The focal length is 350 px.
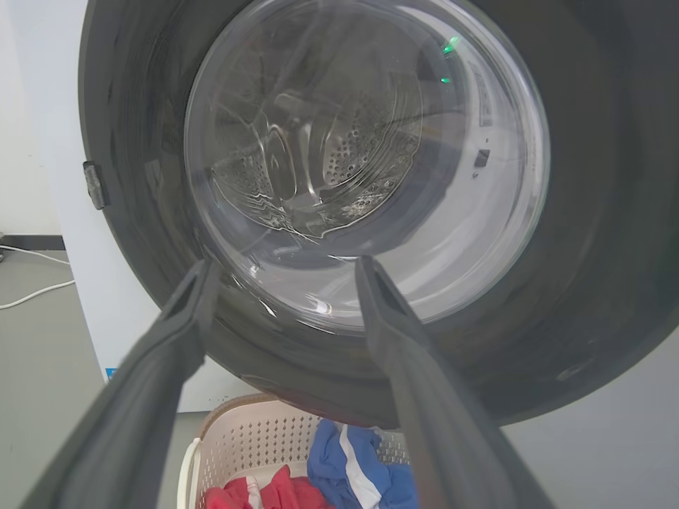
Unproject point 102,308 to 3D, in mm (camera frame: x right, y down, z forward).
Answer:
(-309, 72, 424)

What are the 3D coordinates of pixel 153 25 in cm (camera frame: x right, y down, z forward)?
(-15.3, -19.1, 26.4)

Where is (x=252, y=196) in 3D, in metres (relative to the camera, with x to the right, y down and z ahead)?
(-0.110, -0.073, 0.427)

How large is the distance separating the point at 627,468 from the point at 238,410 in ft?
2.275

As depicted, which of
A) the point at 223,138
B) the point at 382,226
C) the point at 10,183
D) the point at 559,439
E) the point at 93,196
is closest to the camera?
the point at 93,196

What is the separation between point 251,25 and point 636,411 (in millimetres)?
992

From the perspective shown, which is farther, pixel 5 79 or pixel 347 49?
pixel 5 79

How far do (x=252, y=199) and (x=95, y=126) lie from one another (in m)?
0.186

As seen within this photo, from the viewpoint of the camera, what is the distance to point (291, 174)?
0.429 m

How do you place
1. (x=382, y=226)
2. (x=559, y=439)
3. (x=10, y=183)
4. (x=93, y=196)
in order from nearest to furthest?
(x=93, y=196)
(x=382, y=226)
(x=559, y=439)
(x=10, y=183)

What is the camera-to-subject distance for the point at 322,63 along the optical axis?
361 millimetres

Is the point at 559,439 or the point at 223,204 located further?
the point at 559,439

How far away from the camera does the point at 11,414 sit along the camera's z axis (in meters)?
0.530

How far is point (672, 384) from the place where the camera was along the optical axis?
32.85 inches

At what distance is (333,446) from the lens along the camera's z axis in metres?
0.488

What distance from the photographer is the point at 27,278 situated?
825 mm

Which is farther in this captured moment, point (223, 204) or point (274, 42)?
point (223, 204)

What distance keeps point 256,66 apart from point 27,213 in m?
0.945

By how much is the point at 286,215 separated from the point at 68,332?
0.616 meters

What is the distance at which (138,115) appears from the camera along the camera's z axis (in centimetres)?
29.8

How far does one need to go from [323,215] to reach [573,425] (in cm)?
65.6

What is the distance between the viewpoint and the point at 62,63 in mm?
280

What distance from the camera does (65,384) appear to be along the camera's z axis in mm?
596
